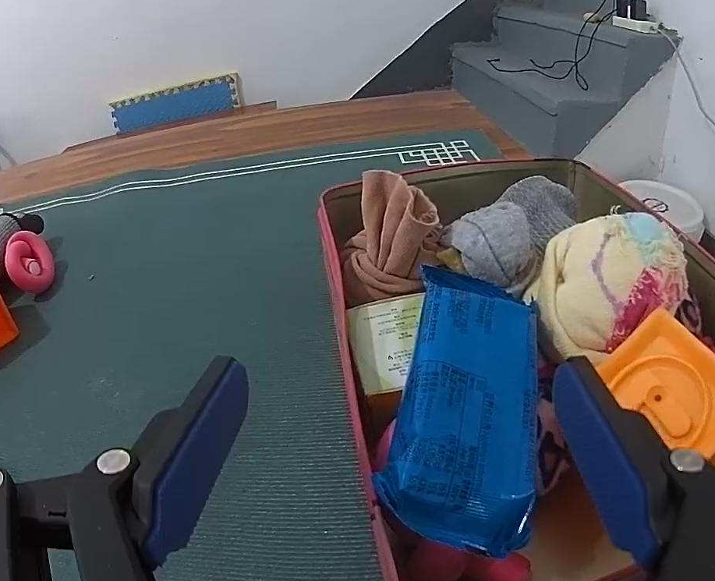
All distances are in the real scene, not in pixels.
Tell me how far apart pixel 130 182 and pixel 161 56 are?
1.59 metres

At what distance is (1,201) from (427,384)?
66.4cm

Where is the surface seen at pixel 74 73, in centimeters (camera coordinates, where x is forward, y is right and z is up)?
(166.8, -126.6, 89.3)

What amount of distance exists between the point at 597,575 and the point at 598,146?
4.527ft

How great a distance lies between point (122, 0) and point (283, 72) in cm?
78.9

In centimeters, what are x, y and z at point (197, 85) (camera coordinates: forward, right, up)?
(178.4, -68.2, 83.0)

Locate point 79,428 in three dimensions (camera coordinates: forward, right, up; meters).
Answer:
(0.225, -0.154, -0.079)

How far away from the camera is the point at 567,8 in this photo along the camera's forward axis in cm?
157.2

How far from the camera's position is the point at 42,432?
221 millimetres

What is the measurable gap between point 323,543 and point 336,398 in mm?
77

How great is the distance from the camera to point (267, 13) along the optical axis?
1687 millimetres

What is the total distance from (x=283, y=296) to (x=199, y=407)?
21.1cm

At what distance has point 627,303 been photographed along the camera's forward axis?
15.4 centimetres

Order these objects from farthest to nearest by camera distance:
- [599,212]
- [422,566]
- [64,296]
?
[64,296] > [599,212] > [422,566]

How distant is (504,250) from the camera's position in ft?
0.64

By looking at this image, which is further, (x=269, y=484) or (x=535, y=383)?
(x=269, y=484)

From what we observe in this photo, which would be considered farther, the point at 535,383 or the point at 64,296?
the point at 64,296

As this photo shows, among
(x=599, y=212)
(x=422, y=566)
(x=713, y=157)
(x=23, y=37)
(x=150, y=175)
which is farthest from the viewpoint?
(x=23, y=37)

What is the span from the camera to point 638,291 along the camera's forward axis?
152 mm

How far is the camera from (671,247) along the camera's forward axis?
0.15 m

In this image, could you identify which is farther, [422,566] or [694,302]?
[694,302]

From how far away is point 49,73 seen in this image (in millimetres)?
1639

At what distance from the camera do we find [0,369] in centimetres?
26.2
